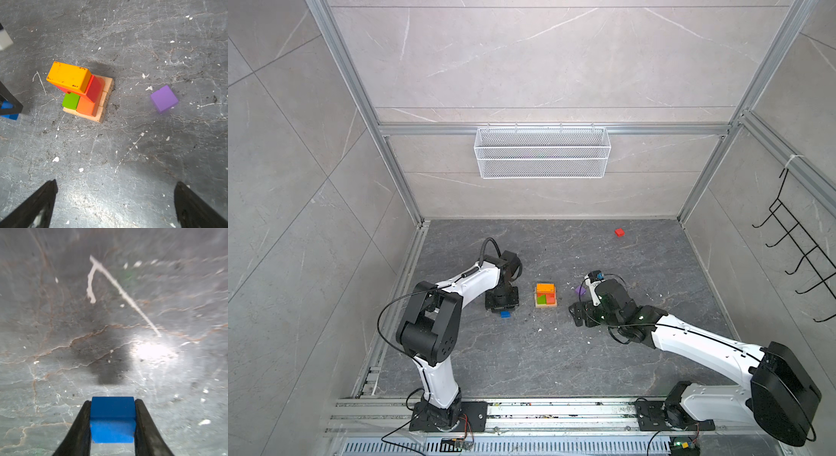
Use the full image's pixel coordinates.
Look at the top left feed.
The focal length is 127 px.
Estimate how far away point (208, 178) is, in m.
0.162
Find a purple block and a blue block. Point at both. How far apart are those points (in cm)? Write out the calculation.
Purple block: pixel (164, 99), depth ≈ 18.7 cm
Blue block: pixel (12, 116), depth ≈ 24.1 cm
Gap across the image ≈ 26.7 cm
Depth gap = 24.1 - 18.7 = 5.4 cm
Straight-line distance = sqrt(gap across the image^2 + depth gap^2) = sqrt(26.7^2 + 5.4^2) = 27.2 cm
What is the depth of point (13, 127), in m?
0.268
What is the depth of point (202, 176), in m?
0.165
